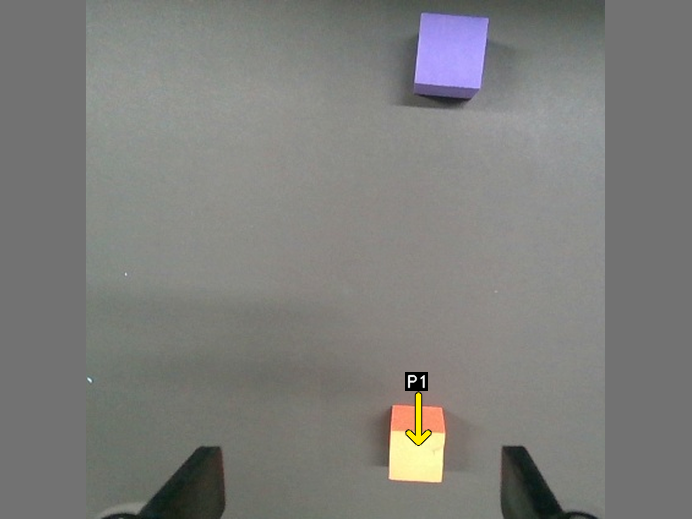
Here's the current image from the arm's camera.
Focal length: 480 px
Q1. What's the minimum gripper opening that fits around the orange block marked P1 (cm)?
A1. 6.1

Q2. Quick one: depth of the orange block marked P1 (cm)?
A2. 51.7

